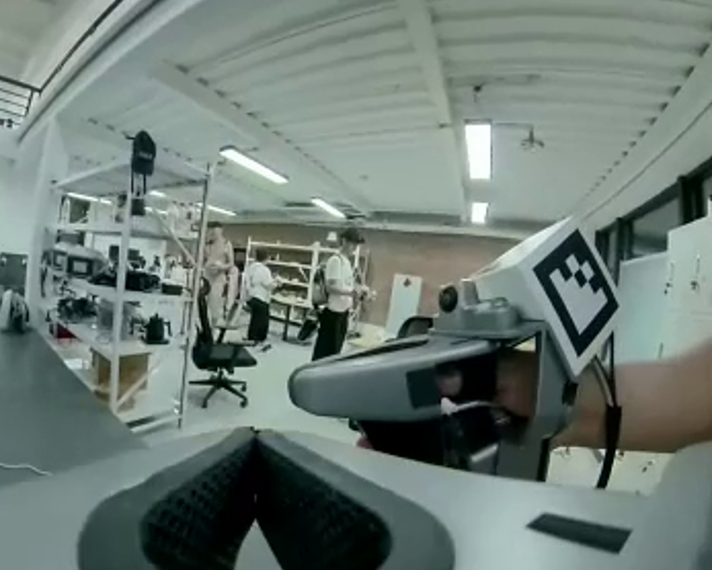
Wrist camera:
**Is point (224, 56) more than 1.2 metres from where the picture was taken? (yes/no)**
Yes

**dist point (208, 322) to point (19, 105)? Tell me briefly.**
Around 5.52 metres, point to point.

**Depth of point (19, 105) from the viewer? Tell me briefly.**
Roughly 2.75 metres.

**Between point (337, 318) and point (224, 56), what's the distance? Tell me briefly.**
Best guess: 2.60 metres.

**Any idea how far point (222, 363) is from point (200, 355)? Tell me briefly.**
Somewhere around 0.22 metres.

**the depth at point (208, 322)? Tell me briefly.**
Close to 2.46 metres.

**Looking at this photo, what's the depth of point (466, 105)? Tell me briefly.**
2.54 metres from the camera.

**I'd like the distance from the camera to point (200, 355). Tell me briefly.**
Around 2.43 metres.

